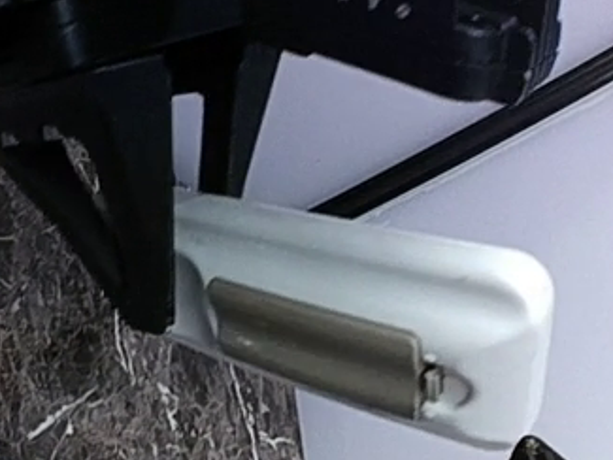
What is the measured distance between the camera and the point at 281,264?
14.4 cm

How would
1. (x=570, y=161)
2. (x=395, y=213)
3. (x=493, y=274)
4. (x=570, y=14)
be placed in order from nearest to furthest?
(x=493, y=274) < (x=570, y=14) < (x=570, y=161) < (x=395, y=213)

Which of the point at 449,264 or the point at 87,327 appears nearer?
the point at 449,264

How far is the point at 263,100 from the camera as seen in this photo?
0.17 meters

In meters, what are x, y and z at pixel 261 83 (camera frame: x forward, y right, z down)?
(0.165, -0.012, -0.038)

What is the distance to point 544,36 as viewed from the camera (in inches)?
3.71

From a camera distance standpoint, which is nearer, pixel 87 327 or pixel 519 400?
pixel 519 400

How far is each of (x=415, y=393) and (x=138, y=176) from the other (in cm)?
7.5

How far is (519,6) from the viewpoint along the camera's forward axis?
9.2 centimetres

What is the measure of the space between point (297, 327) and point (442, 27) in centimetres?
7.5

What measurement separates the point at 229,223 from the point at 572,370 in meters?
0.60

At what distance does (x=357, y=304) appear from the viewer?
13.3 centimetres

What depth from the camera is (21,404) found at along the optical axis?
411 mm

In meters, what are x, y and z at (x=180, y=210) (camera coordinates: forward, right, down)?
(0.162, -0.032, -0.005)

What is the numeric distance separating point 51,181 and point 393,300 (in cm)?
9.3

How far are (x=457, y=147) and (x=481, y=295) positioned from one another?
0.76 metres

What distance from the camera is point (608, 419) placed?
604 mm

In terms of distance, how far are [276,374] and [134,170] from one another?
0.06 meters

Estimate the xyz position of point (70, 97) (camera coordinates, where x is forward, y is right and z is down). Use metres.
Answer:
(0.125, -0.049, -0.027)

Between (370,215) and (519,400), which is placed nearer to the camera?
(519,400)

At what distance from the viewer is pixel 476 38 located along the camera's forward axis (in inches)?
3.51

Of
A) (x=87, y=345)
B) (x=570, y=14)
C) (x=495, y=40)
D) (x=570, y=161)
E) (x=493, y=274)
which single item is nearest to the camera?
(x=495, y=40)

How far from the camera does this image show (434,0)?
0.09 metres
